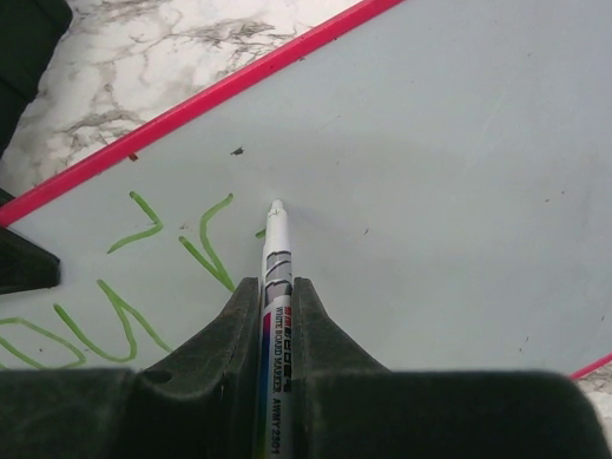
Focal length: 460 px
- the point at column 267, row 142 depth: 17 cm
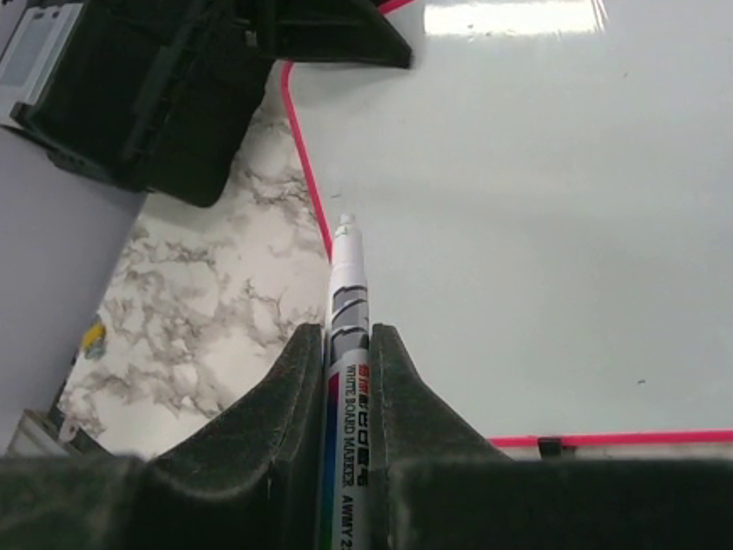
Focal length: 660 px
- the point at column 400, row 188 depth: 43 cm
